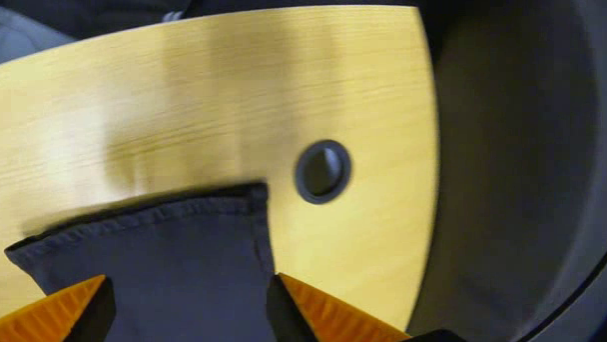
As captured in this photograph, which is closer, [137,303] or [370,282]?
[137,303]

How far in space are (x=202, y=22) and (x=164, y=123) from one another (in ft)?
0.252

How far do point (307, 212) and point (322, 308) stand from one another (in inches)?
5.63

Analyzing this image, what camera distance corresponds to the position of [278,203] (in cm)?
24.3

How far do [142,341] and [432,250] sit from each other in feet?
1.062

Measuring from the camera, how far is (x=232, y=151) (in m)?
0.208

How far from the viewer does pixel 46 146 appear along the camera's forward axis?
14.3 centimetres

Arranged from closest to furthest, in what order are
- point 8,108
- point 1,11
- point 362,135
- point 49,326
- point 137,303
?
1. point 49,326
2. point 8,108
3. point 137,303
4. point 362,135
5. point 1,11

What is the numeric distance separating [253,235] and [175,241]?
0.057 meters

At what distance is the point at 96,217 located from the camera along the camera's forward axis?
0.560 feet

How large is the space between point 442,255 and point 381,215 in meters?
0.110

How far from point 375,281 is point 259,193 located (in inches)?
8.45

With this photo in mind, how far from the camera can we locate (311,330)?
104 mm

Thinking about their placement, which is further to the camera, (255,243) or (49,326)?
(255,243)

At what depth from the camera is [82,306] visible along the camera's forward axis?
9.4 centimetres

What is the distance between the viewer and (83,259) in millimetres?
170

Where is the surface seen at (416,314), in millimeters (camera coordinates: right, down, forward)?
(171, 216, 383)

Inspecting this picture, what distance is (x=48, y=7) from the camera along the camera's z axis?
0.543m

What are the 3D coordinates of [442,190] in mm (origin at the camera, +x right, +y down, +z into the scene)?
(154, 24, 325)

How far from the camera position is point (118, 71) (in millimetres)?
154

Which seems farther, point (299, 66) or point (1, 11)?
point (1, 11)

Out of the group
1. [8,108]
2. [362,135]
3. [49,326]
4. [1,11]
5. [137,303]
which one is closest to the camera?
[49,326]

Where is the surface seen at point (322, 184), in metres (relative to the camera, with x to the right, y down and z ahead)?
(0.016, 0.012, 0.257)
